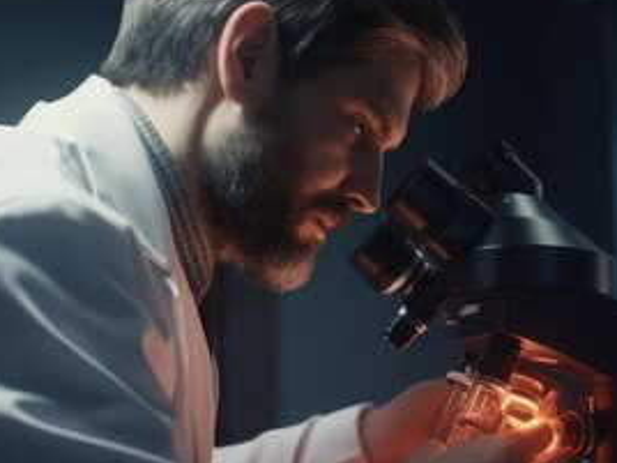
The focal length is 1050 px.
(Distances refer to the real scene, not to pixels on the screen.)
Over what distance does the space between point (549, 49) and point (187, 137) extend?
378cm

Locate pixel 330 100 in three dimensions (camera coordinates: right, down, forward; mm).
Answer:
(23, -133, 1067)

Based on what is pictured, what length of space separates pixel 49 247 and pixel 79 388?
0.35 ft

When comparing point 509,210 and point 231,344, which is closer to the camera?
point 509,210

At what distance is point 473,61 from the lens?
4368mm

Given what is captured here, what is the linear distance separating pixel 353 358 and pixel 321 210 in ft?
9.18

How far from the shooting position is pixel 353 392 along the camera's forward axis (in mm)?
3905

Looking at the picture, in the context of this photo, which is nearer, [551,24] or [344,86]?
[344,86]

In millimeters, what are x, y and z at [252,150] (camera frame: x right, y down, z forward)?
(-56, -81, 1068)

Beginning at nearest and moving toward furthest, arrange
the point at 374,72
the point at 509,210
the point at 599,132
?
the point at 509,210 → the point at 374,72 → the point at 599,132

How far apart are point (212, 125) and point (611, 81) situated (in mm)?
3750

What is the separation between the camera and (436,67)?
114cm

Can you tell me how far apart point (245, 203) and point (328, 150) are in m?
0.10

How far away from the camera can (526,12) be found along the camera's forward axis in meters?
4.58

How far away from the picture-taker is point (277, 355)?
146 inches

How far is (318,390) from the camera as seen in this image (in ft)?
12.5

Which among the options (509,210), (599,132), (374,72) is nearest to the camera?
(509,210)

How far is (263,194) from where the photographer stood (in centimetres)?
109

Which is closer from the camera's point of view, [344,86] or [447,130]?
[344,86]

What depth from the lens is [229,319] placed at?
12.0ft

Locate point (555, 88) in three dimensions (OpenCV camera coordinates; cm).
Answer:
(109, -63, 459)

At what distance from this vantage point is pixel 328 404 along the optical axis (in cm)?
381

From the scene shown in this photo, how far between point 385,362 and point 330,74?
3035 mm
